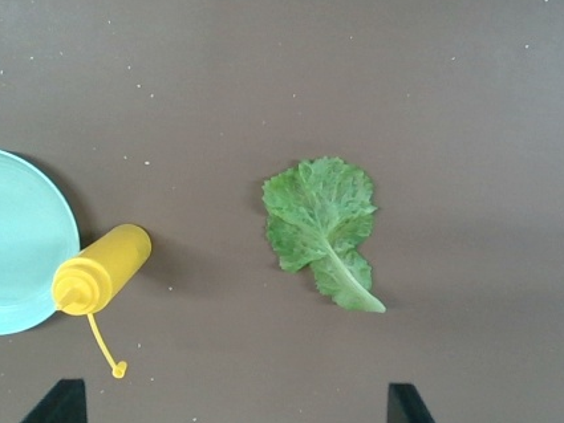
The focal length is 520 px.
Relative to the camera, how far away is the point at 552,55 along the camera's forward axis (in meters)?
0.504

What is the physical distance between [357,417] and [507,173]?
1.025 feet

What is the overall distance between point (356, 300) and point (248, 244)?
0.125m

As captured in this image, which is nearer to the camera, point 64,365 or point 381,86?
point 381,86

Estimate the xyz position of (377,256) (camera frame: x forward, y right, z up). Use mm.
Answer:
(543, 100, -47)

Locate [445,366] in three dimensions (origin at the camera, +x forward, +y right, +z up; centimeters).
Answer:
(56.7, 17.9, -17.1)

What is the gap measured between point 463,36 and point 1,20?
1.483 feet

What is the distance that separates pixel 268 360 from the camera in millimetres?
566

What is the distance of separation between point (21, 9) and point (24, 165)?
0.151 meters

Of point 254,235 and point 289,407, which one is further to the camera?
point 289,407

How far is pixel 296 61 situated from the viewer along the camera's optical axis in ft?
1.652

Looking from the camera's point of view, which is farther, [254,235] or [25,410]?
[25,410]

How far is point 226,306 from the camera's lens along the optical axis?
1.817 feet

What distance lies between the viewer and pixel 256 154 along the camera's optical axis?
521 millimetres

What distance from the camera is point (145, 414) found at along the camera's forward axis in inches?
22.84

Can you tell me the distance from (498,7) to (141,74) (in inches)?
13.95

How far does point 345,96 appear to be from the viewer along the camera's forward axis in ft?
1.675

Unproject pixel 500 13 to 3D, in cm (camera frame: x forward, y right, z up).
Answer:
(49.6, 21.2, 19.2)

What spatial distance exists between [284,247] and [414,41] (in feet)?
0.794

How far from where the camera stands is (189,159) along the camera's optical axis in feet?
1.712

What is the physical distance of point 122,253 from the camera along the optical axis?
1.491ft
